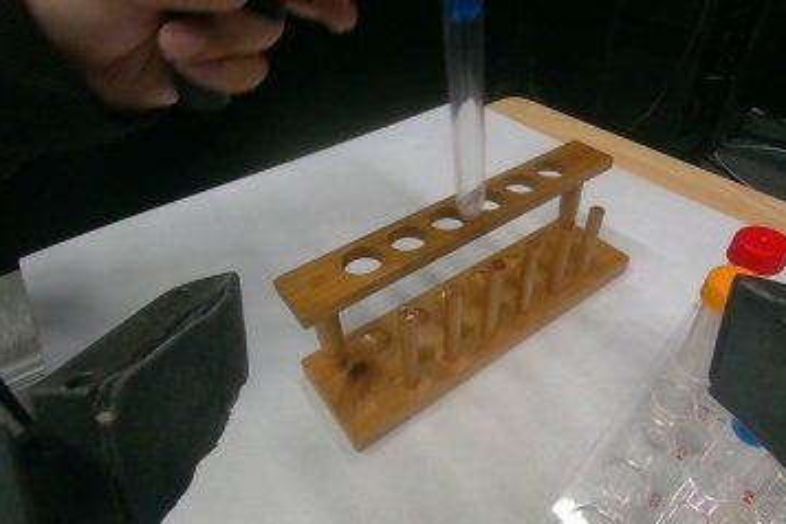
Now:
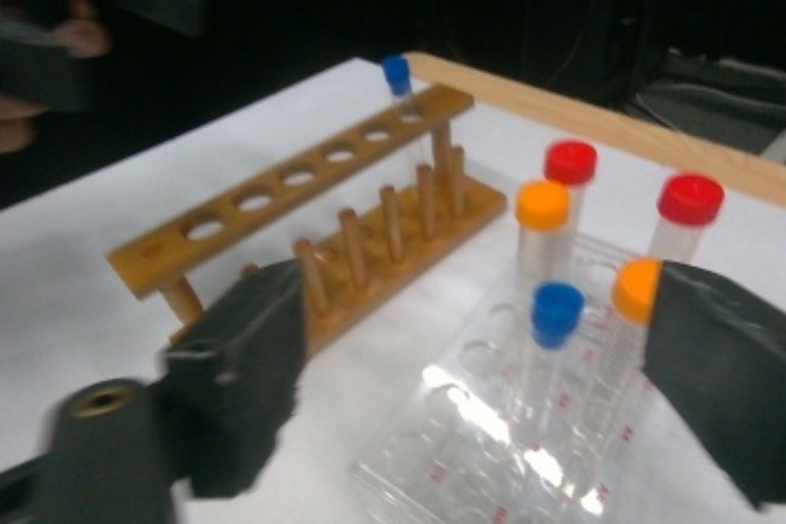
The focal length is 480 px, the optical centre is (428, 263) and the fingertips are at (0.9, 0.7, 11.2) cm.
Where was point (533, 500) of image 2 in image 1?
out of view
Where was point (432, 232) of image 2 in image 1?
[559, 286]
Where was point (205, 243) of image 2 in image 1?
[365, 279]
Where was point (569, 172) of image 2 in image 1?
[762, 261]
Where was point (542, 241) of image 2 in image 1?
[710, 320]
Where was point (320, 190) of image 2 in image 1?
[469, 238]
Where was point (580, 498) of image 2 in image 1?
out of view
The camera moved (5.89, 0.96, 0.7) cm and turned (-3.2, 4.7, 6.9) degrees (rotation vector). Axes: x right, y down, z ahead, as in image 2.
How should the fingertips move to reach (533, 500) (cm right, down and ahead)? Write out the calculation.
Same point in image 1: out of view, so can't triangulate
Depth by eye ≈ 15.6 cm
Right of the camera = (x - centre x) · depth / focal length = (533 - 428) · 15.6 / 480 = 3.4 cm
Down from the camera = (y - centre y) · depth / focal length = (500 - 263) · 15.6 / 480 = 7.7 cm
Offset = (right, down, depth) - fingertips = (3.4, 7.7, 15.6) - (0.9, 0.7, 11.2) = (2.5, 7.0, 4.4) cm
If I closed now, would that point be between the fingertips? no
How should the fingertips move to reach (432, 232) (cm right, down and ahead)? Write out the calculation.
Same point in image 1: (559, 286)
Lens distortion: small
Corrected for the turn = (559, 286) rotated by (3.2, -4.7, -6.9) degrees = (518, 246)
Parallax in x = 518 - 432 = 86 px
Pixels from centre = 518 - 428 = 90 px
Depth = (focal length · move right - pixels from centre · move ahead) / parallax = (480 · 5.89 - 90 · 0.7) / 86 = (2827.2 - 63) / 86 = 2764.2 / 86 = 32.1 cm
Right of the camera = (x - centre x) · depth / focal length = (432 - 428) · 32.1 / 480 = 0.3 cm
Down from the camera = (y - centre y) · depth / focal length = (232 - 263) · 32.1 / 480 = -2.1 cm
Offset = (right, down, depth) - fingertips = (0.3, -2.1, 32.1) - (0.9, 0.7, 11.2) = (-0.6, -2.8, 20.9) cm
If I closed now, would that point be between the fingertips? no
